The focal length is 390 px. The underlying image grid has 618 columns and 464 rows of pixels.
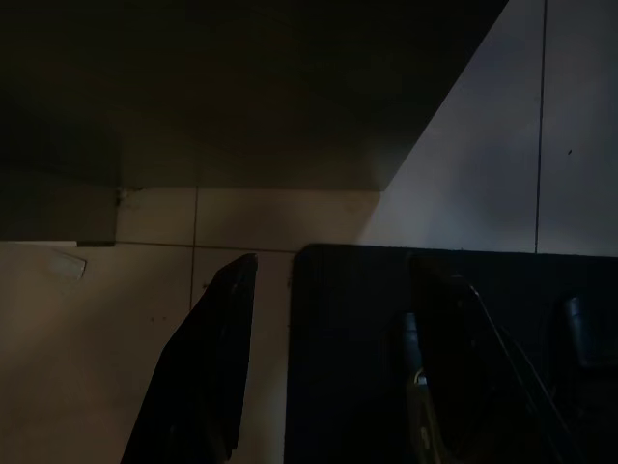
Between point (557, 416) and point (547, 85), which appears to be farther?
point (547, 85)

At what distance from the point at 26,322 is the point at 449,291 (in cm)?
89.8

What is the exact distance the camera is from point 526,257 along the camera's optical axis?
2.033ft

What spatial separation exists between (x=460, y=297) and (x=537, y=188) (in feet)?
2.118

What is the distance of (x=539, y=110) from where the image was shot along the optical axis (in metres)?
0.627

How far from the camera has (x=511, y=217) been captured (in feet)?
2.051

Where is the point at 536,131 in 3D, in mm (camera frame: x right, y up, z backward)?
(372, 164, -627)

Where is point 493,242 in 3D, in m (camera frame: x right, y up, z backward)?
(0.301, -0.017, -0.626)

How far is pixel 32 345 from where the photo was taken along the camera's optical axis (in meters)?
0.752

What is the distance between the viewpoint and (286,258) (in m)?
0.662

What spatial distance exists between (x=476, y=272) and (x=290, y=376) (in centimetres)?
35.6

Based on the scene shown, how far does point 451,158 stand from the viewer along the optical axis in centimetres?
63.5

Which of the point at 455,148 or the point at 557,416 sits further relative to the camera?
the point at 455,148

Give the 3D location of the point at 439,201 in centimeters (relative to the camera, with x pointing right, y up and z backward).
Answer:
(21.5, 5.0, -63.5)

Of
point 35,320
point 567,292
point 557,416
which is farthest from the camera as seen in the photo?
point 35,320

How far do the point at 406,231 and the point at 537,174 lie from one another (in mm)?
232

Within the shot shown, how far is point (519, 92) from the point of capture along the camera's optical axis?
2.069 ft

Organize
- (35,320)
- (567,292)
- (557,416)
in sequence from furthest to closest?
(35,320) → (567,292) → (557,416)

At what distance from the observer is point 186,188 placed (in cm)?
68.2

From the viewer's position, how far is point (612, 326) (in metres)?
0.599

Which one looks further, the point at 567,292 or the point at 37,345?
the point at 37,345

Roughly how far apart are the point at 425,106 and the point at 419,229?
39.3cm

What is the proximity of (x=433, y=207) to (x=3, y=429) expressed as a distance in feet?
3.165
